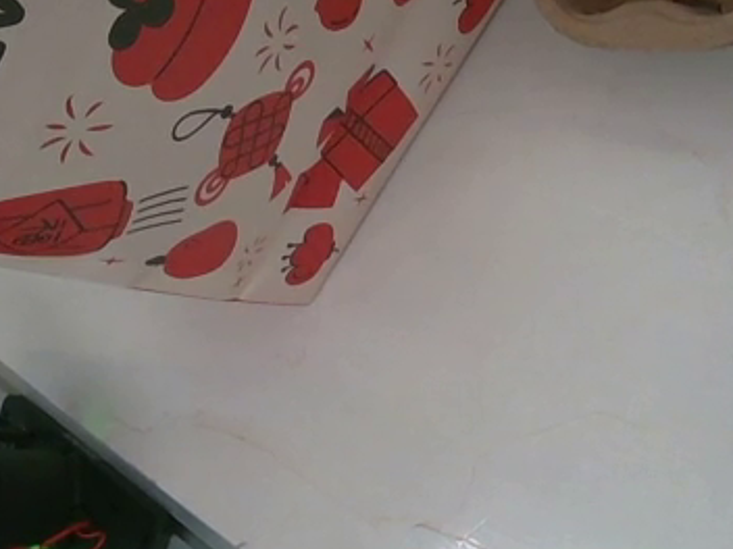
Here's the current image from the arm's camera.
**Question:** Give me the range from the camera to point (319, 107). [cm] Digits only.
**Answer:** 33.1

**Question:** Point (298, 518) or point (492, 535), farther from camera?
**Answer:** point (298, 518)

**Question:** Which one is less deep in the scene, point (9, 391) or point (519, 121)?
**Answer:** point (519, 121)

